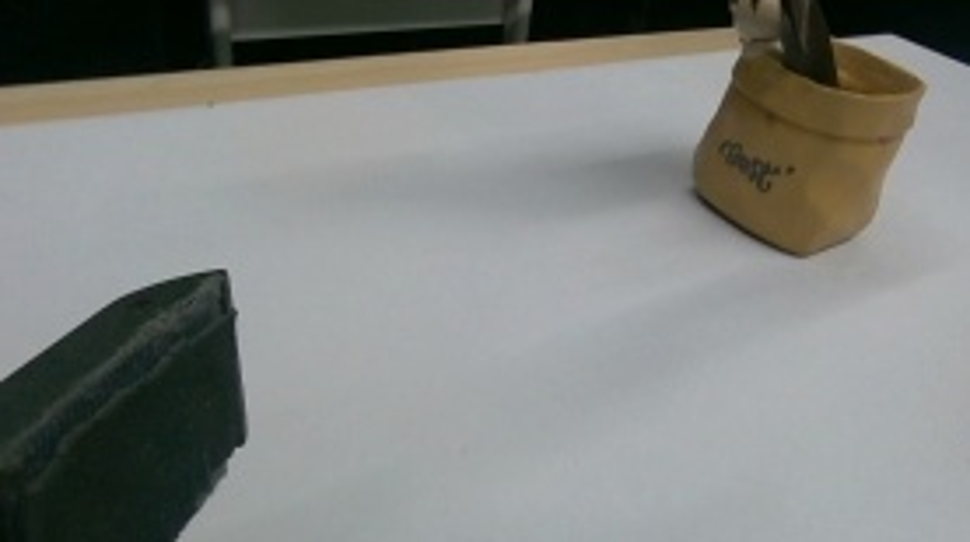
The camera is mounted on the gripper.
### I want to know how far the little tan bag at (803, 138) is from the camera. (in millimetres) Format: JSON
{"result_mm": 313}

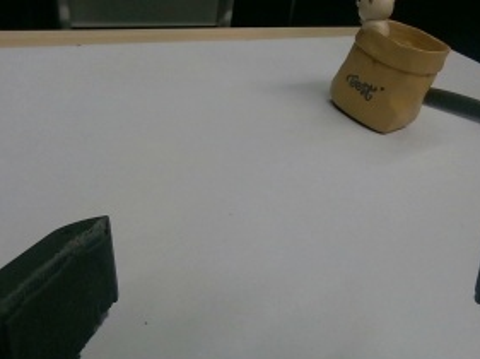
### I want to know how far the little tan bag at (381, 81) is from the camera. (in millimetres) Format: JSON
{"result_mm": 312}

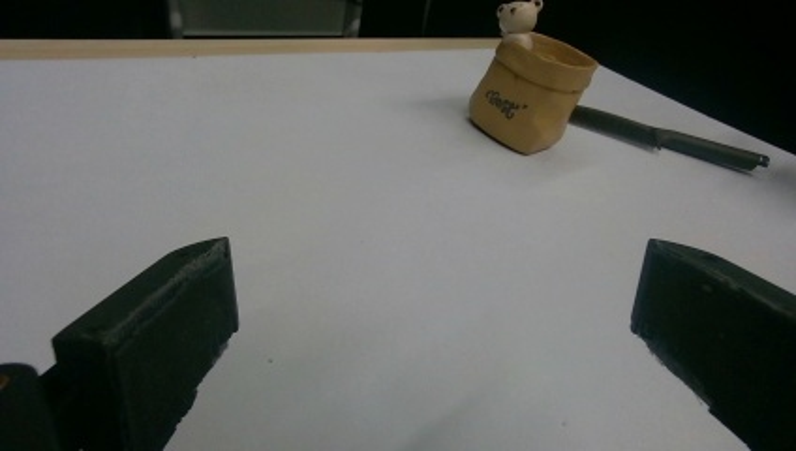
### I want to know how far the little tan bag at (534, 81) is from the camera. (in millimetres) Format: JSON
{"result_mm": 308}

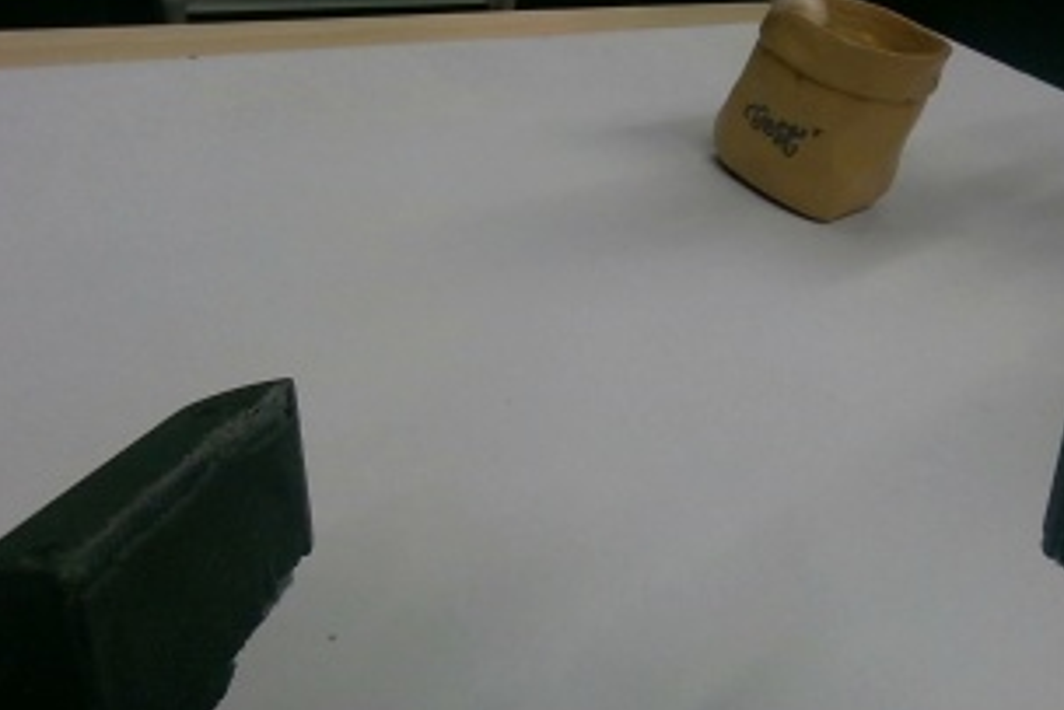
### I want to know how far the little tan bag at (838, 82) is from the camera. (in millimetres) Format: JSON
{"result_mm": 304}

